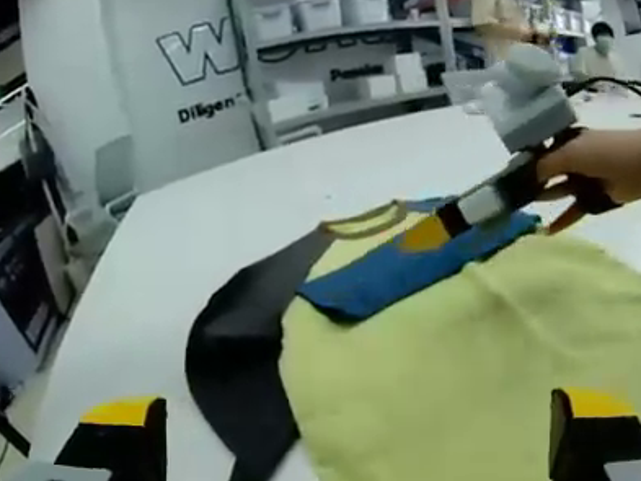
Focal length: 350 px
* **farther object (the person seen at (512, 0) | the spot at (315, 480)):** person seen at (512, 0)
* **the spot at (529, 97) range from camera (cm):** 20.7
* **the garment seen at (472, 390) z-depth (cm):** 21.4
* **the spot at (601, 367) vs the dark grey sleeve seen at (234, 366) closest:** spot at (601, 367)
